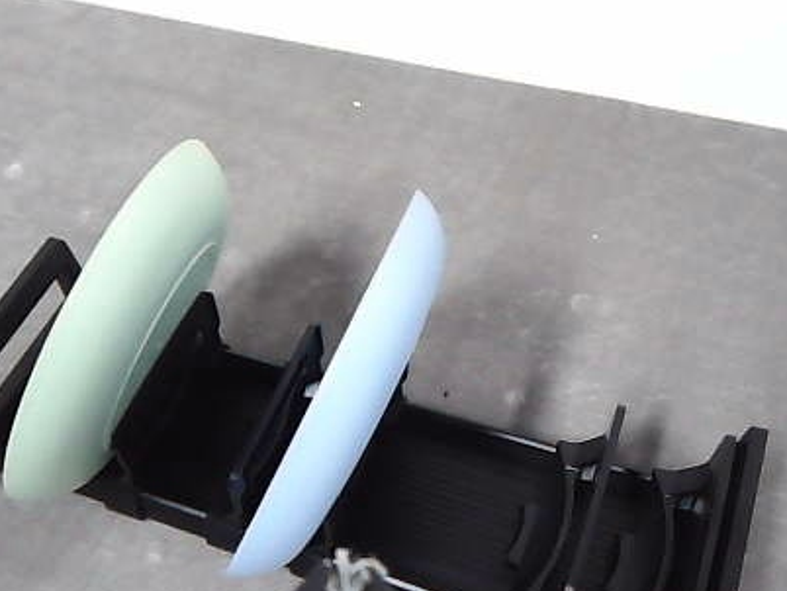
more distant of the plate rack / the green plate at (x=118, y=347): The plate rack.
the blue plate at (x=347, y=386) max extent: 6 in.
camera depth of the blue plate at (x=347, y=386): 12 in.
